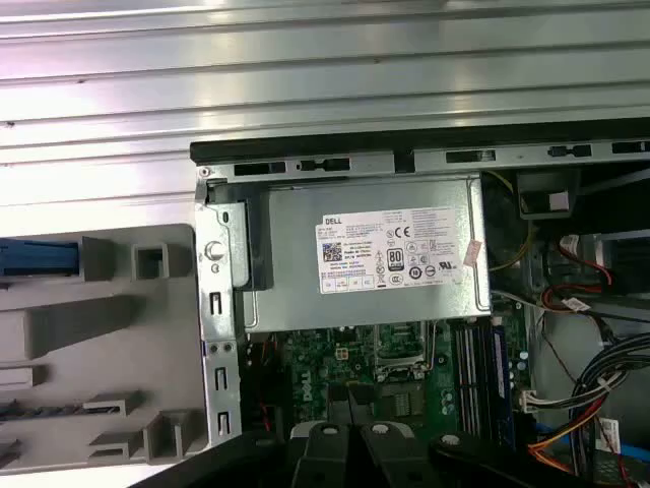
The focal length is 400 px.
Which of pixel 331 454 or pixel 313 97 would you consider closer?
pixel 331 454

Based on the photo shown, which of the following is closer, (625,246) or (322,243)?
(322,243)

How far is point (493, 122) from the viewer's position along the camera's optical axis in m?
0.39

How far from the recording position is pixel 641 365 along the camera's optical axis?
0.979 ft

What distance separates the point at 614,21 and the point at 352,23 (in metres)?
0.26

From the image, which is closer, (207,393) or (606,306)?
(207,393)

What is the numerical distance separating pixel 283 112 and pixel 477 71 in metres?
0.19

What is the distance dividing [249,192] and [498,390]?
278mm

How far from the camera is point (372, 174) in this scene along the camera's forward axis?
8.41 inches

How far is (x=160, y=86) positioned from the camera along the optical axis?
383 millimetres

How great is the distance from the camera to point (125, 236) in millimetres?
369

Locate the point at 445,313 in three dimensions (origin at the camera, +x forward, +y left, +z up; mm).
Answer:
(220, -67, -36)

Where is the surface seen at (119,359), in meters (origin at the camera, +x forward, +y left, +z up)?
(0.362, 0.184, -0.100)

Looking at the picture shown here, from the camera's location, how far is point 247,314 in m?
0.22

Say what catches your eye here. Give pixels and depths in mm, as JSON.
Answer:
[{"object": "green circuit board", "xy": [396, 367], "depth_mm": 353}]

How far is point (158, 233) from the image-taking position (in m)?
0.37

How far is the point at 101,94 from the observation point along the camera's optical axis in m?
0.38

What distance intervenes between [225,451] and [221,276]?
0.11m
